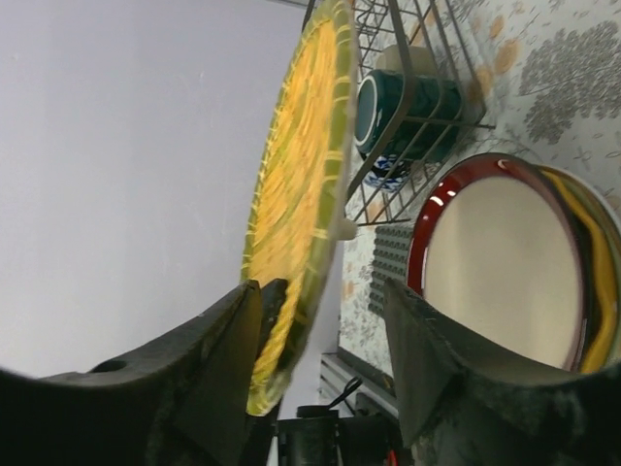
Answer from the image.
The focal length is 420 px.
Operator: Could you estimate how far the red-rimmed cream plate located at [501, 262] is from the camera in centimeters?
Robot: 29.9
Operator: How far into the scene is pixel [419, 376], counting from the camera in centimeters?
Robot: 9.1
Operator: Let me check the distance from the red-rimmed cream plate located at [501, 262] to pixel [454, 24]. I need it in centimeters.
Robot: 30.7
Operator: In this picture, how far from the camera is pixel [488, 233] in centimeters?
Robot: 31.4
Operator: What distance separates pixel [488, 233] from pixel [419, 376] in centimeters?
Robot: 25.1
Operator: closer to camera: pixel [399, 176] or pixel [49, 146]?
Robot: pixel [399, 176]
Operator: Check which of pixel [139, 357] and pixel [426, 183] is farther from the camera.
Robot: pixel [426, 183]
